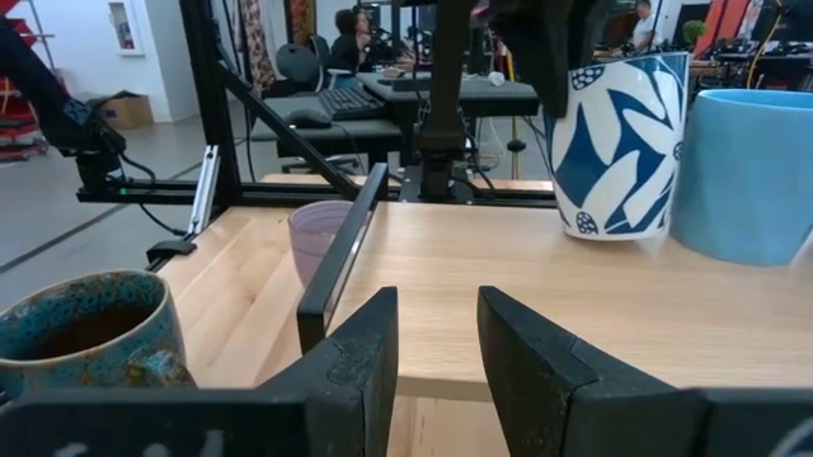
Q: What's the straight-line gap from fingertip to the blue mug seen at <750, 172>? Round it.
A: 0.24 meters.
